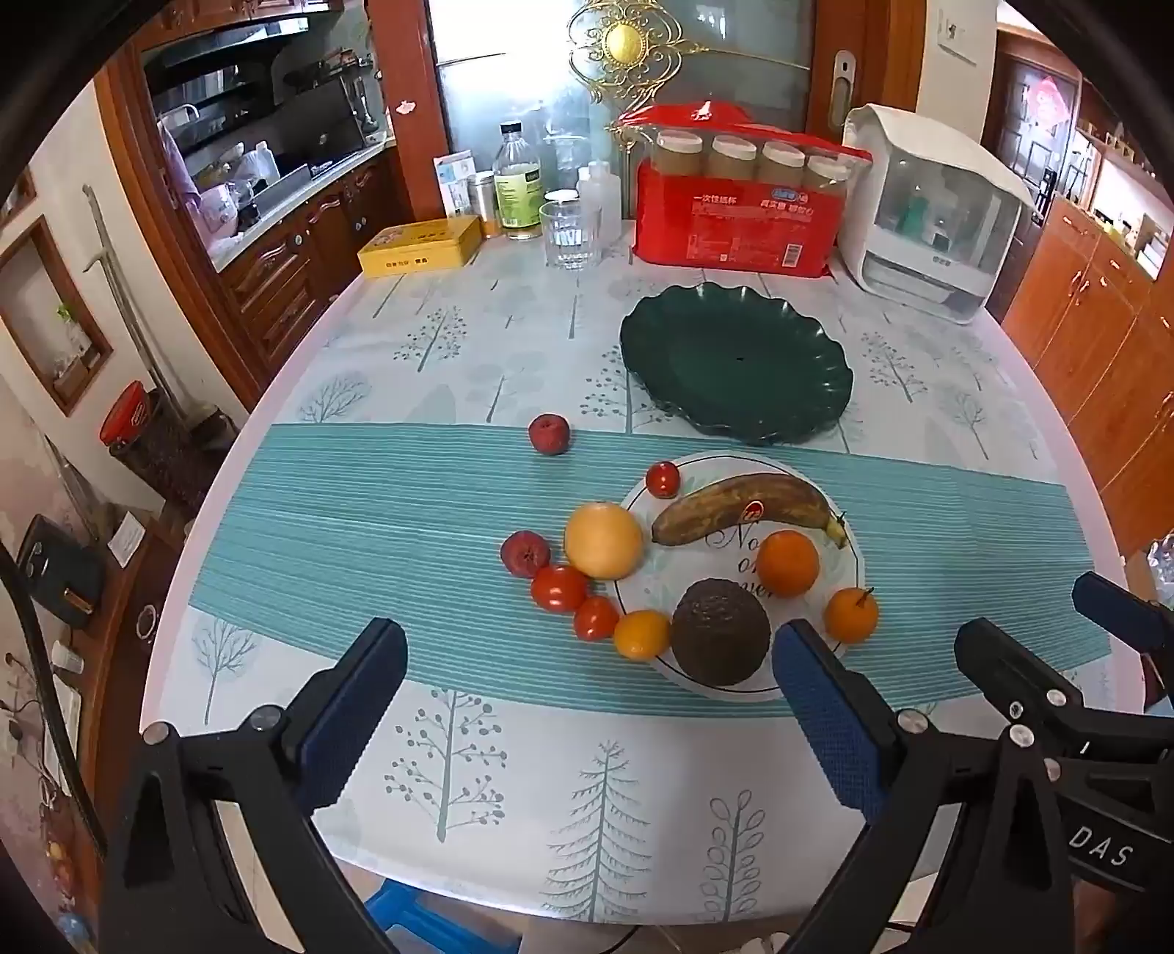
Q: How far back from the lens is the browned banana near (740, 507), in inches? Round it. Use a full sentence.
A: The camera sees the browned banana near (740, 507) at a depth of 12 in.
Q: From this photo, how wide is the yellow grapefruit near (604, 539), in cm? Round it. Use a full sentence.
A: The true width of the yellow grapefruit near (604, 539) is 5 cm.
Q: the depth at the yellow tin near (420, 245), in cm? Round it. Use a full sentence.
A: The yellow tin near (420, 245) has a depth from the camera of 56 cm.
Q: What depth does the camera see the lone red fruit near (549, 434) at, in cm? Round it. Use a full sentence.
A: From the viewpoint of this photo, the lone red fruit near (549, 434) is 36 cm away.
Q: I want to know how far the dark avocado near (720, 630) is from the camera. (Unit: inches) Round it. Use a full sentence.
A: From where the picture was taken, the dark avocado near (720, 630) is about 10 in away.
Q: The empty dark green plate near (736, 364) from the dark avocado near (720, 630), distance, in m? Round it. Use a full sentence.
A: The empty dark green plate near (736, 364) and the dark avocado near (720, 630) sit about 0.29 m from each other.
